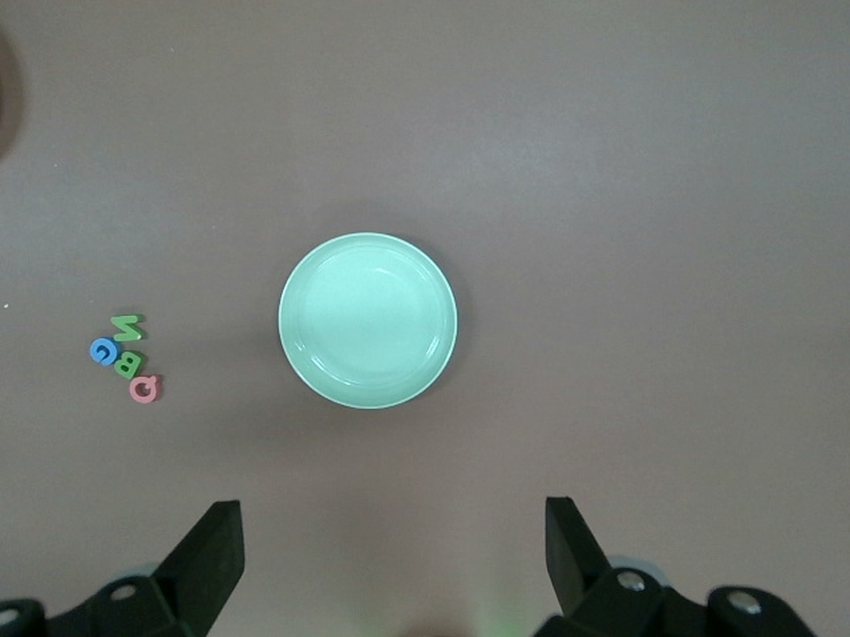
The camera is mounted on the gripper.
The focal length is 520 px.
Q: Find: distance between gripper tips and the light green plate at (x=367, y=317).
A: 437 mm
